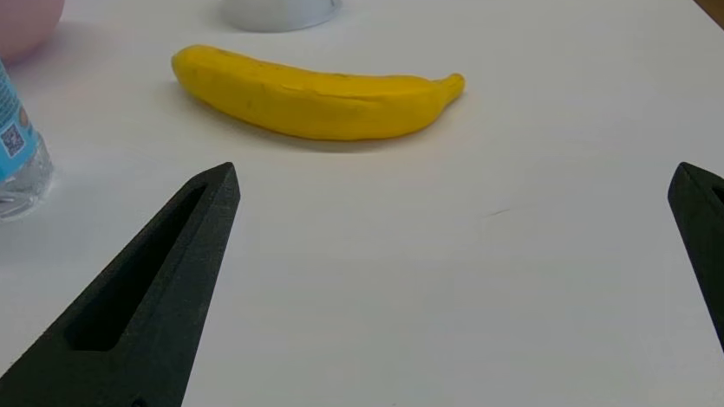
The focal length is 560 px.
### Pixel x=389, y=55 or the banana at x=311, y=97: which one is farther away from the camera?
pixel x=389, y=55

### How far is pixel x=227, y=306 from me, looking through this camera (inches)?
11.0

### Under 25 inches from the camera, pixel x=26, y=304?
yes

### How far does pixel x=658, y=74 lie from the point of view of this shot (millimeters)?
418

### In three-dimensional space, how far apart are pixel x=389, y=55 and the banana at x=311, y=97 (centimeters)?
13.8

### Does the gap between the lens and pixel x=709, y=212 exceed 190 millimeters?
no

